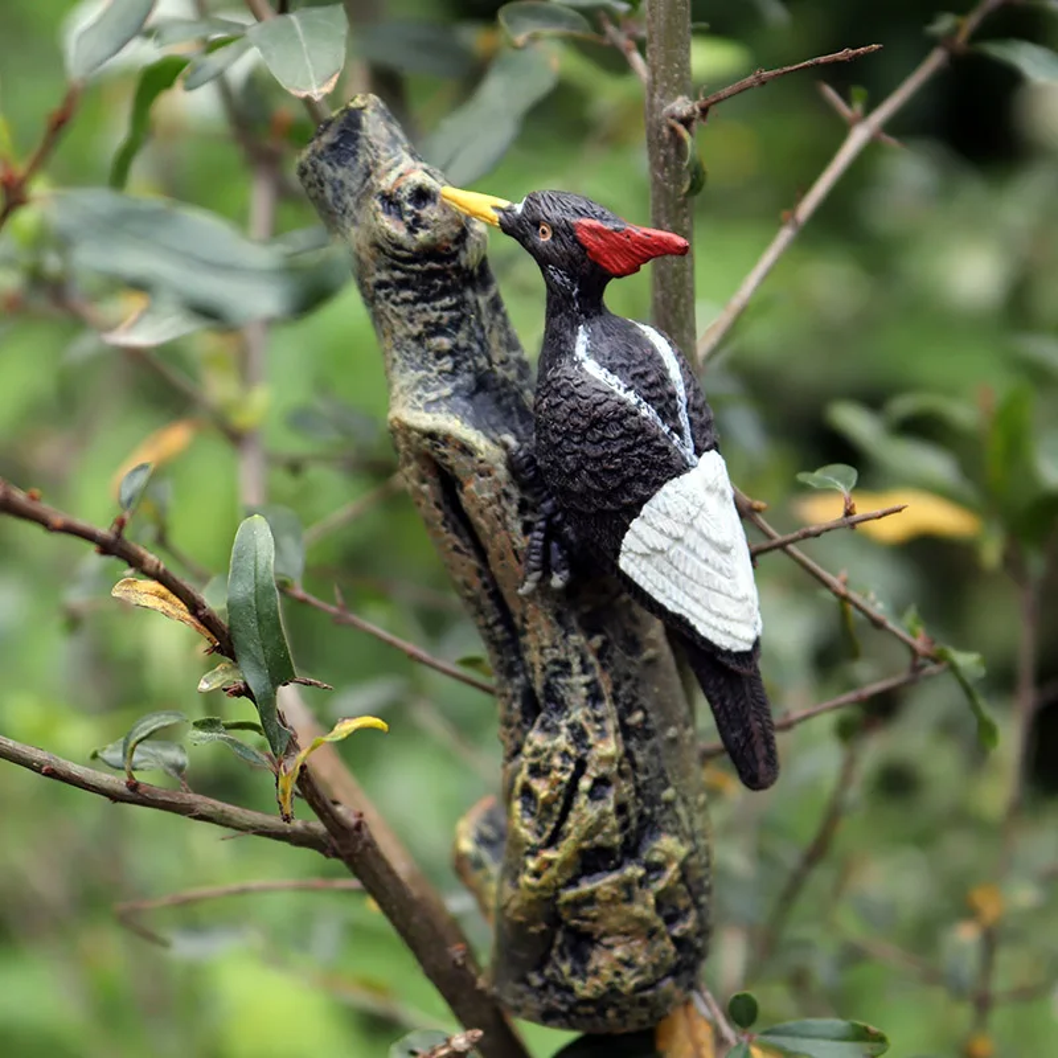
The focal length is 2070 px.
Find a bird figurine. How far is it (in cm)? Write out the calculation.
Location: (636, 462)
Edges: (536, 192), (758, 784)
Size in the image = sqrt((758 - 536)^2 + (784 - 192)^2) = 632 px
True size ≈ 6.7 cm
Depth = focal length * true size / size in the image = 2070 * 6.7 / 632 = 21.9 cm
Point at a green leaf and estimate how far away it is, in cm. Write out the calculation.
Location: (188, 257)
Edges: (53, 214), (323, 299)
Size in the image = sqrt((323 - 53)^2 + (299 - 214)^2) = 283 px
True size ≈ 3.8 cm
Depth = focal length * true size / size in the image = 2070 * 3.8 / 283 = 27.8 cm
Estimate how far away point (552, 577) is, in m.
0.228
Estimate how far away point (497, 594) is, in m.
0.236
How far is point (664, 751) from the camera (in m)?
0.239
